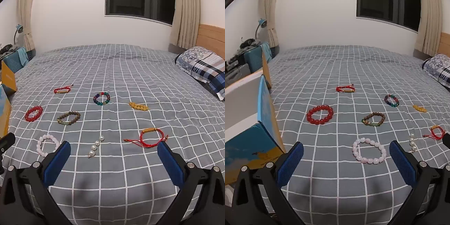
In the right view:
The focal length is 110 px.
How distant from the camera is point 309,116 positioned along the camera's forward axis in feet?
0.97

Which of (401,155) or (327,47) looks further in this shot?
(327,47)

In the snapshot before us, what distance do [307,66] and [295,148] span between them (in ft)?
2.35

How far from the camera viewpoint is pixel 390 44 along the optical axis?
95.9cm

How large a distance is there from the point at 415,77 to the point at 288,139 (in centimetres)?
86.4

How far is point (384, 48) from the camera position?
1005 millimetres

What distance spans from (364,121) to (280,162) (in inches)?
9.32

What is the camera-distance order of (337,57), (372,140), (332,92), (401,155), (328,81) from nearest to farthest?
(401,155) < (372,140) < (332,92) < (328,81) < (337,57)

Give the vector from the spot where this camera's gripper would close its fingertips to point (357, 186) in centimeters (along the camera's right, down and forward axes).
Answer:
(2.2, 9.4, 2.2)

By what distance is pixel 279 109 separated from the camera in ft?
1.04

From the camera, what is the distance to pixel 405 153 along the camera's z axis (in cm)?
7.5

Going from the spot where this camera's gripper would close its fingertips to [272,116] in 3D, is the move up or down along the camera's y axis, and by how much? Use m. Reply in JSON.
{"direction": "up", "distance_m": 0.027}

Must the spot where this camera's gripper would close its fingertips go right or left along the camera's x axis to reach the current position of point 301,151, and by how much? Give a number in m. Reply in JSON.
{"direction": "left", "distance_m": 0.050}

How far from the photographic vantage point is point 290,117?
28.8 cm

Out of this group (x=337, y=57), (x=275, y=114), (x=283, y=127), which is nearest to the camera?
(x=283, y=127)

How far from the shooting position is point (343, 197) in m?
0.14

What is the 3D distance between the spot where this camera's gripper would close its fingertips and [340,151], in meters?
0.10

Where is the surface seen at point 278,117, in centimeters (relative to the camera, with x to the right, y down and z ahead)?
(-18.2, 1.5, 29.1)

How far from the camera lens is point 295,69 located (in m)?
0.66

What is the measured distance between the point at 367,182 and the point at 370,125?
14.9cm

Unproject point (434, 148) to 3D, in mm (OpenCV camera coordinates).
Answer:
(267, 102, 189)

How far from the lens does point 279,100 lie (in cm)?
35.4

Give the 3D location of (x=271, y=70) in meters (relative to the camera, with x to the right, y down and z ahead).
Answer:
(-0.553, -0.348, 0.708)

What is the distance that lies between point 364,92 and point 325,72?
0.29 metres

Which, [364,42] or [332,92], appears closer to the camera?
[332,92]

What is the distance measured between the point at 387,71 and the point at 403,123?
1.640ft

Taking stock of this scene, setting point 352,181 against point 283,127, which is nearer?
point 352,181
